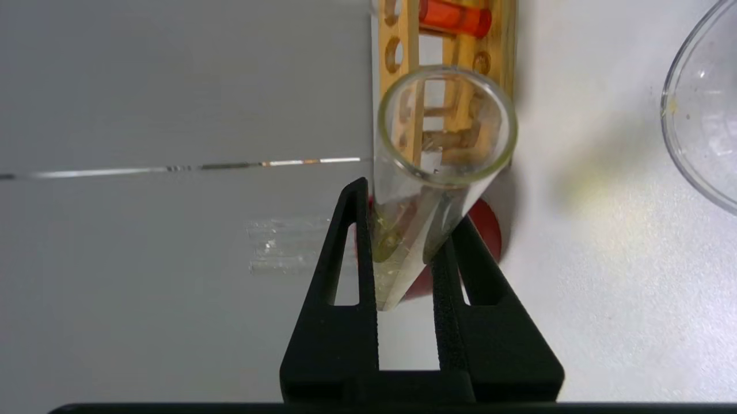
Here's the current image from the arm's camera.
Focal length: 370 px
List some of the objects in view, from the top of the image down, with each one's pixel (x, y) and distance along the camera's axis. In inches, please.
1. wooden test tube rack: [492, 56], 10.1 in
2. clear glass bowl: [699, 100], 6.5 in
3. red round object: [483, 218], 11.0 in

